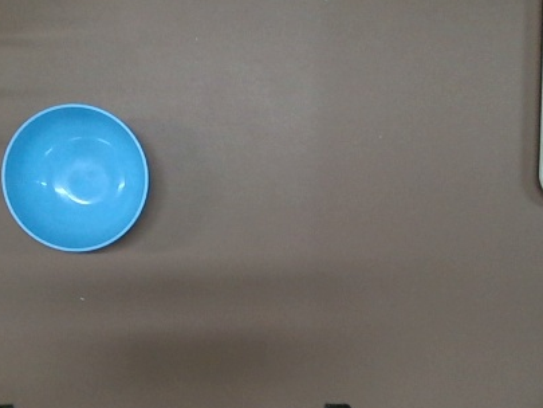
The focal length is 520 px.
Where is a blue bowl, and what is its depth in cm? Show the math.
Position in the image: (75, 172)
Endpoints: (23, 125), (127, 230)
Span in the image = sqrt((127 - 23)^2 + (230 - 125)^2) = 148 px
Real span: about 13.6 cm
Distance from the camera = focal length * real span / span in the image = 520 * 13.6 / 148 = 47.8 cm
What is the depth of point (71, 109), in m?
0.48
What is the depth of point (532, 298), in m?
0.54
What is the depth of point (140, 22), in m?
0.51
